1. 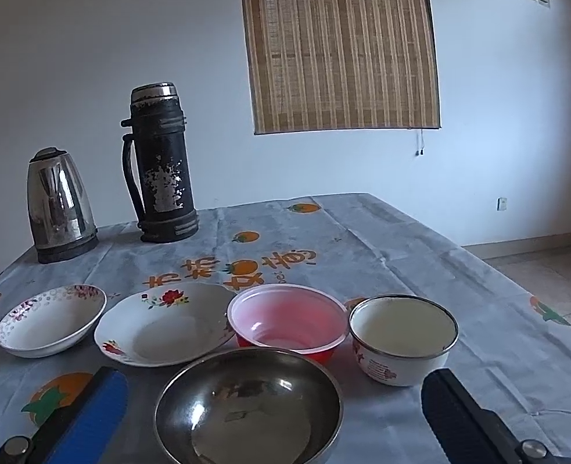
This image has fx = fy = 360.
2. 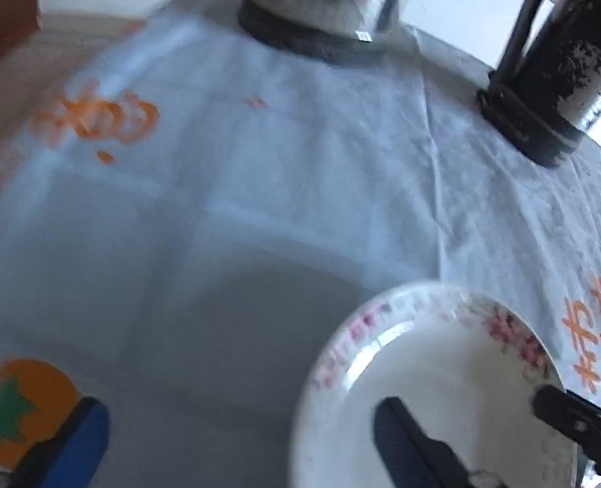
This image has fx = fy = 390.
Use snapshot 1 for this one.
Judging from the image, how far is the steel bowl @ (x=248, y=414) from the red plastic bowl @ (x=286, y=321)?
14.9 cm.
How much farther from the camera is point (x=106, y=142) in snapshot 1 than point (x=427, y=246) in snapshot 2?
159.5 cm.
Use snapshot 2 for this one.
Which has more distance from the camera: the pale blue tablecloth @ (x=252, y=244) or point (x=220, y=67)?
Point (x=220, y=67).
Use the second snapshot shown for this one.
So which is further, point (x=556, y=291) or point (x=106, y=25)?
Point (x=106, y=25).
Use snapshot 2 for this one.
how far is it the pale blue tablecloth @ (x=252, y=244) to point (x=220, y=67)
17.5 cm.
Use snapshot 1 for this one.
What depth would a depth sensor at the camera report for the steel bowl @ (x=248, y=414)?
23.4 cm.
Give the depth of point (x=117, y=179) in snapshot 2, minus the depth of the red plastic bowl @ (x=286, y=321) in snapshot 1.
-16.9 cm.
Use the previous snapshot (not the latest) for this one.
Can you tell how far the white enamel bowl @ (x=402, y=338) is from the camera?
35.0 cm.
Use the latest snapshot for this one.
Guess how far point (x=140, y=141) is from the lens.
22.7 cm.
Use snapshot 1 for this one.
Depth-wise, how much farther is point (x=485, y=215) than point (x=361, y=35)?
44.5 cm.
